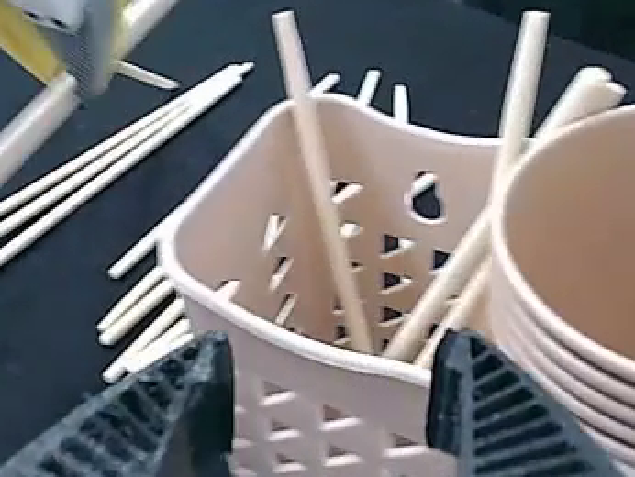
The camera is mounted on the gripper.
Question: In this image, which is closer: point (x=217, y=263) or point (x=380, y=10)? Format: JSON
Answer: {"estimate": "point (x=217, y=263)"}

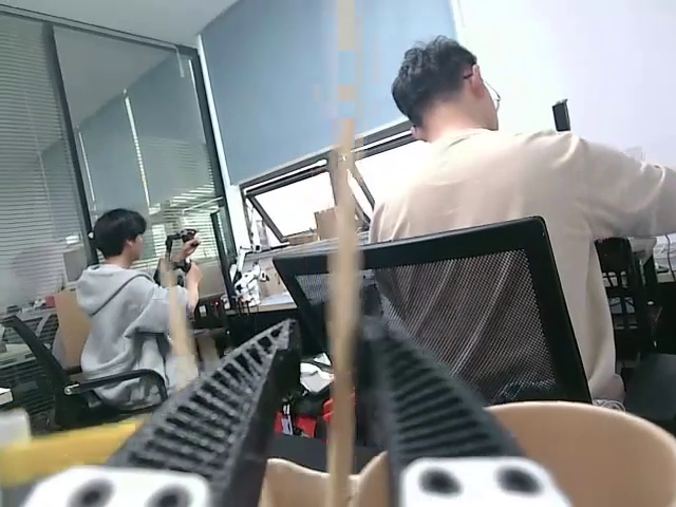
Question: In this image, which is closer: point (x=587, y=345) or point (x=256, y=49)? Format: JSON
Answer: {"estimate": "point (x=587, y=345)"}

